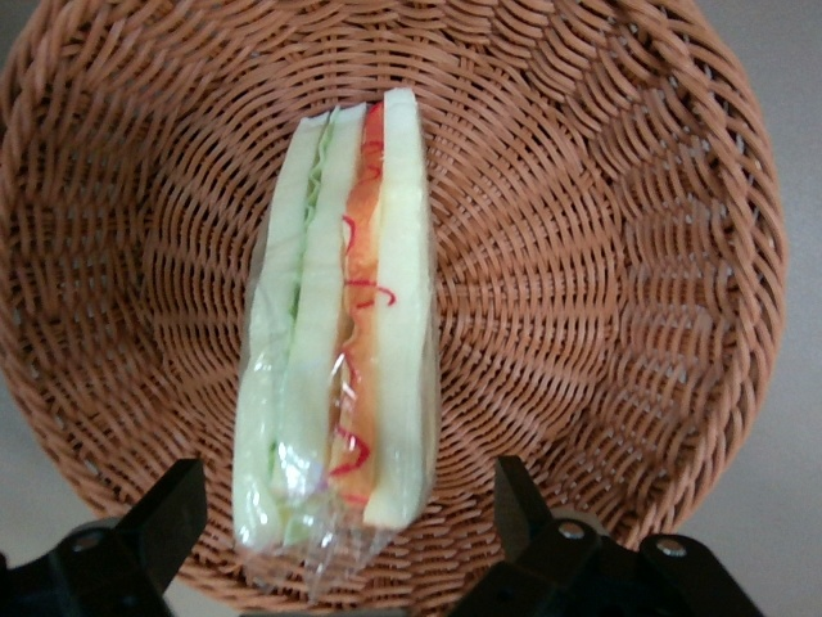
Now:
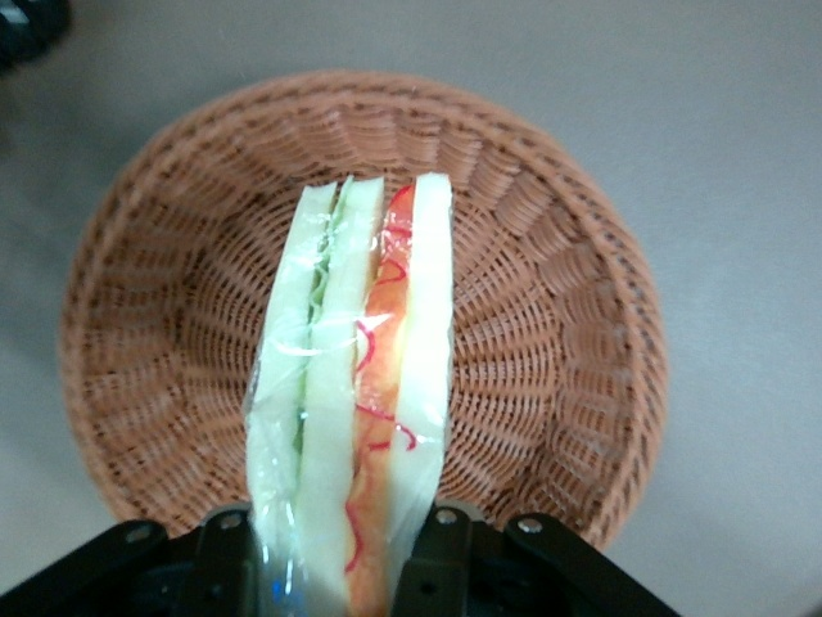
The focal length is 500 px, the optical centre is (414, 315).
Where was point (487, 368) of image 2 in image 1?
[529, 283]
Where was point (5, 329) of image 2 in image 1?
out of view
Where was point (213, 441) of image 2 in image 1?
[198, 403]
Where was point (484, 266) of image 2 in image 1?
[518, 148]
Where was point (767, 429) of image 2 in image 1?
out of view
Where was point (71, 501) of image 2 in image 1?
[48, 485]
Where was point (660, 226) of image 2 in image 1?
[753, 77]
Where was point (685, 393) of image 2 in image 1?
[786, 304]
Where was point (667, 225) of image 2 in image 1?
[762, 74]
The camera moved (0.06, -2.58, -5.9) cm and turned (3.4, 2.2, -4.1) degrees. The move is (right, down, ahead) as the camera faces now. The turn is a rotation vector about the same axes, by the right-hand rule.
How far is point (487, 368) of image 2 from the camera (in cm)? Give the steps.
In image 1: (529, 283)
Lens distortion: small
Corrected for the turn = (529, 283) rotated by (-3.4, -2.2, 4.1) degrees = (510, 320)
Parallax in y = 320 - 368 = -48 px
Pixels from centre = 320 - 315 = 5 px
Depth = (focal length × move down - pixels from centre × move ahead) / parallax = (500 × (-2.58) - 5 × (-5.9)) / (-48) = (-1290 - (-29.5)) / (-48) = -1260.5 / (-48) = 26.3 cm
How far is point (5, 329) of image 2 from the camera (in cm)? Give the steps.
In image 1: out of view, so can't triangulate
Depth by eye ≈ 30.3 cm
